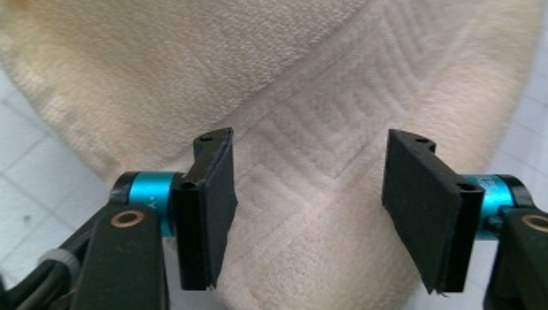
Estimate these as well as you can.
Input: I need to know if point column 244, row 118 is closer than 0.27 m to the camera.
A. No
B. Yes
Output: B
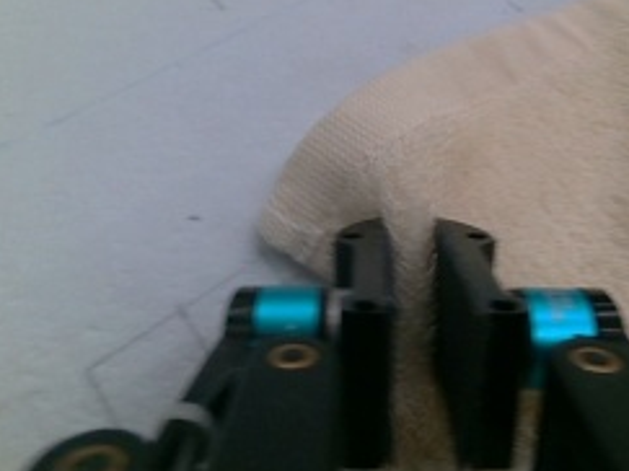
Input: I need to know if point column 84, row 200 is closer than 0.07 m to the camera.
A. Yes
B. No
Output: B
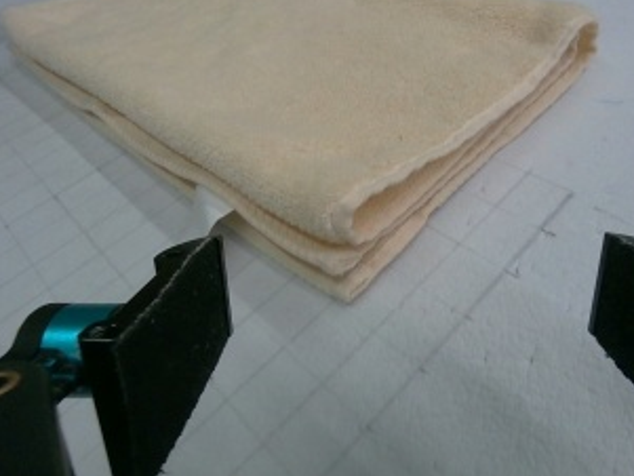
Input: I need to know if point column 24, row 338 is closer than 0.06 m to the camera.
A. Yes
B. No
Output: B
